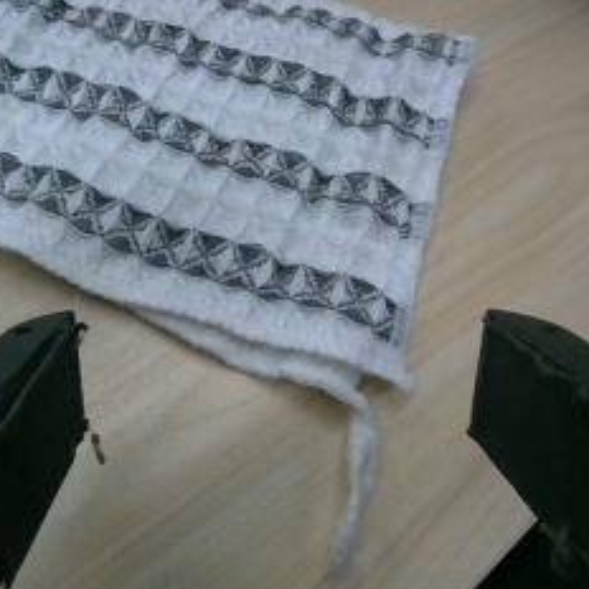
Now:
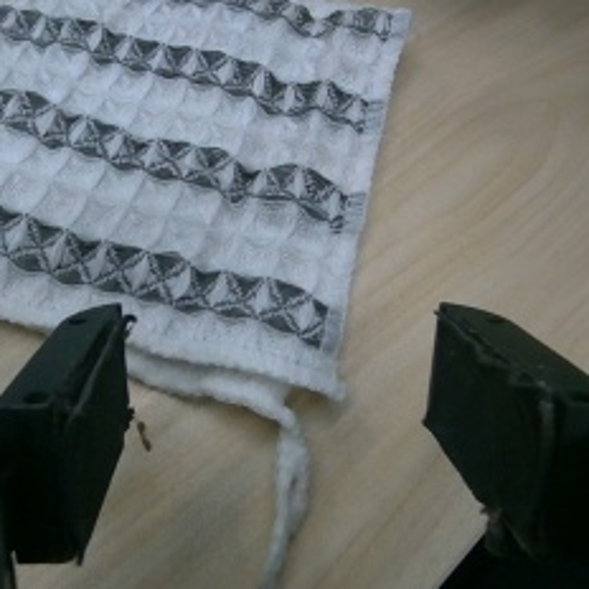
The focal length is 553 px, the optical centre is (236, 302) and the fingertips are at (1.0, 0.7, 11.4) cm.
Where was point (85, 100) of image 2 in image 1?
[172, 99]
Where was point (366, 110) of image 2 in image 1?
[432, 127]
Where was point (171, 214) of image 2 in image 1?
[253, 209]
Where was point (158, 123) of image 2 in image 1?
[240, 125]
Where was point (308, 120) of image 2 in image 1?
[379, 132]
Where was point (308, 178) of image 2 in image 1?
[380, 186]
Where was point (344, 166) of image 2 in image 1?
[411, 177]
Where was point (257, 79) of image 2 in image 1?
[333, 92]
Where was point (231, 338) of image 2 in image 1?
[311, 326]
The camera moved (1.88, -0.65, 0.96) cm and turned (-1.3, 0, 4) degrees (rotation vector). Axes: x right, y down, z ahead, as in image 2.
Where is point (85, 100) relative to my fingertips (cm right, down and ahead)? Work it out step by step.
Same point in image 1: (172, 99)
Lens distortion: small
Corrected for the turn = (172, 99) rotated by (1.3, 0, -4) degrees = (157, 90)
Shift in x = 157 - 85 = 72 px
Pixels from centre = 157 - 236 = -79 px
Depth = (focal length · move right - pixels from centre · move ahead) / shift = (553 · 1.88 - (-79) · 0.96) / 72 = (1039.64 - (-75.84)) / 72 = 1115.48 / 72 = 15.5 cm
Right of the camera = (x - centre x) · depth / focal length = (85 - 236) · 15.5 / 553 = -4.2 cm
Down from the camera = (y - centre y) · depth / focal length = (100 - 302) · 15.5 / 553 = -5.7 cm
From the fingertips = (right, down, depth) - fingertips = (-4.2, -5.7, 15.5) - (1.0, 0.7, 11.4) = (-5.2, -6.4, 4.1) cm
If I closed now, would that point be between the fingertips? no
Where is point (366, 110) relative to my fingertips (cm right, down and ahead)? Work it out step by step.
Same point in image 1: (432, 127)
Lens distortion: small
Corrected for the turn = (432, 127) rotated by (1.3, 0, -4) degrees = (420, 100)
Shift in x = 420 - 366 = 54 px
Pixels from centre = 420 - 236 = 184 px
Depth = (focal length · move right - pixels from centre · move ahead) / shift = (553 · 1.88 - 184 · 0.96) / 54 = (1039.64 - 176.64) / 54 = 863 / 54 = 16.0 cm
Right of the camera = (x - centre x) · depth / focal length = (366 - 236) · 16.0 / 553 = 3.8 cm
Down from the camera = (y - centre y) · depth / focal length = (110 - 302) · 16.0 / 553 = -5.6 cm
From the fingertips = (right, down, depth) - fingertips = (3.8, -5.6, 16.0) - (1.0, 0.7, 11.4) = (2.8, -6.3, 4.6) cm
If I closed now, would that point be between the fingertips? no
